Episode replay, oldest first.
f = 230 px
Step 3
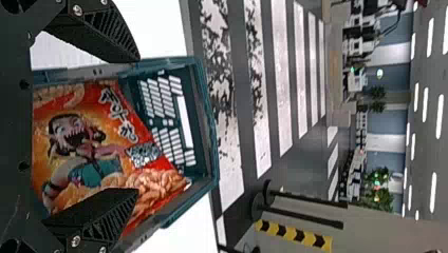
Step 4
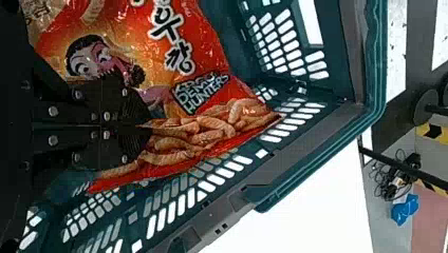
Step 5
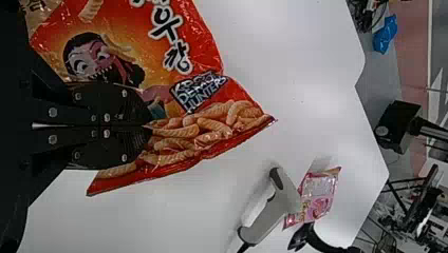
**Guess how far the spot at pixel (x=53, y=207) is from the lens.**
26 centimeters

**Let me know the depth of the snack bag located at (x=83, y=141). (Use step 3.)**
27 centimeters

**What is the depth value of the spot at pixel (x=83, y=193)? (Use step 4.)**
25 centimeters

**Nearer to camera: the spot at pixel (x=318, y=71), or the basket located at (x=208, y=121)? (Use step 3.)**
The basket located at (x=208, y=121)

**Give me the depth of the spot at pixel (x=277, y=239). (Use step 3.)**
249 centimeters

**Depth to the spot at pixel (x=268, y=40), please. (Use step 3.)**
278 centimeters

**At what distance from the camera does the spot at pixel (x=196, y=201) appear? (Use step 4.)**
18 centimeters

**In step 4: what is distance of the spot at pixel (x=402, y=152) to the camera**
206 centimeters

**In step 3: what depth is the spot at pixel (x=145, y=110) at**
42 centimeters

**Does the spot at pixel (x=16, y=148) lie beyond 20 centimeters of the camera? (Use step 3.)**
No

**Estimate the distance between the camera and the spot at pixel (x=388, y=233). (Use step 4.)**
251 centimeters

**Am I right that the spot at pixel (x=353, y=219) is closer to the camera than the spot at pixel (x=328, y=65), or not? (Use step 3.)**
Yes

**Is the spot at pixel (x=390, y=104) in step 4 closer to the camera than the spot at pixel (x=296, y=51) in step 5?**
No

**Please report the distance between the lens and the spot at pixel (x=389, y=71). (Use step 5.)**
277 centimeters

